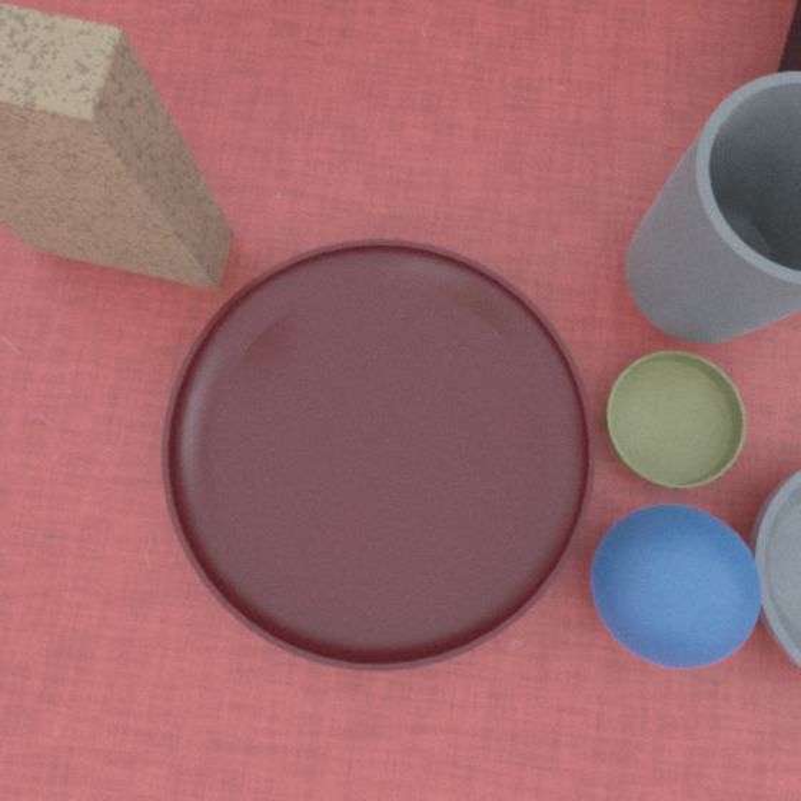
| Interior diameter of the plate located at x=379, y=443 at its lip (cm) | 16 centimetres |
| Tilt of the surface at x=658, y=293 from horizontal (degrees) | 86° |
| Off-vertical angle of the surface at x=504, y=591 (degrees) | 62° |
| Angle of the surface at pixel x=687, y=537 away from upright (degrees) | 53° |
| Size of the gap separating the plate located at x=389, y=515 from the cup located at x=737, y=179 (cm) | 4 centimetres |
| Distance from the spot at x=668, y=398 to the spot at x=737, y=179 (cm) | 9 centimetres |
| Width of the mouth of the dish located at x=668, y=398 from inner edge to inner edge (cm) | 5 centimetres |
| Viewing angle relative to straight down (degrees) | 10° |
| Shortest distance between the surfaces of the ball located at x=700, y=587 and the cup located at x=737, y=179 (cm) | 7 centimetres |
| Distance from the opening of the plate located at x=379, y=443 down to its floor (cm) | 1 centimetre |
